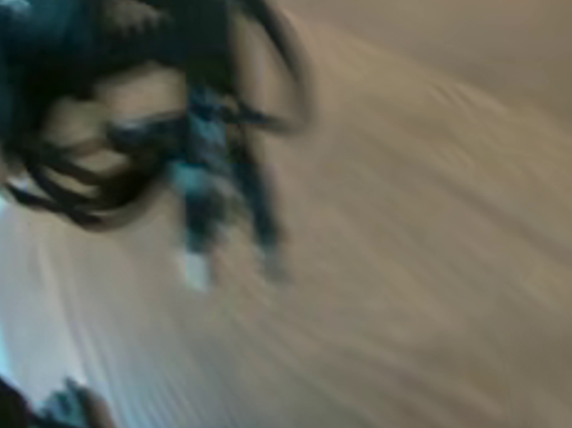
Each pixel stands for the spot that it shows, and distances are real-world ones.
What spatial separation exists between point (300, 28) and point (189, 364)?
0.36 meters

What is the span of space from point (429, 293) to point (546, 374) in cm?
9.6

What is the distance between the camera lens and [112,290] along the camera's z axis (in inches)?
27.87

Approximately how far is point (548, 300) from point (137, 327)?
341 mm

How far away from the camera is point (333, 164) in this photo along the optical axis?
2.052ft

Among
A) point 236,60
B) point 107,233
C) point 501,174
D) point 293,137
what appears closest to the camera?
point 236,60

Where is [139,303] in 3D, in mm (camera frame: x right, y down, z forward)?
(-117, 70, 673)

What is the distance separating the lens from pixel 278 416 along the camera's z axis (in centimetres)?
50.7

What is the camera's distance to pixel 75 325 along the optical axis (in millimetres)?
714

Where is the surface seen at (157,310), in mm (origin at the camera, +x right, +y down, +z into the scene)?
(-100, 74, 651)

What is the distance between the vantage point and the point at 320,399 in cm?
49.4

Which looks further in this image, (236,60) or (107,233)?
(107,233)

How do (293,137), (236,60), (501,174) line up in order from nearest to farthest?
(236,60) → (501,174) → (293,137)

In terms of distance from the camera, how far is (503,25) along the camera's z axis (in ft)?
1.96

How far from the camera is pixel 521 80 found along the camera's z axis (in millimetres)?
550

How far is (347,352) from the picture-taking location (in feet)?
1.65

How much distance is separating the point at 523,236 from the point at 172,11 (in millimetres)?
306

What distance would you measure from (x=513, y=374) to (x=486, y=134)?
0.18 metres

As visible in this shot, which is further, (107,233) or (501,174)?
(107,233)

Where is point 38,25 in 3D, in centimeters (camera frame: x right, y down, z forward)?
(-6.7, -5.2, 22.0)

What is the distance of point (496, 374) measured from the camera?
1.408 feet

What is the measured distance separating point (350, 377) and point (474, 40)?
282mm
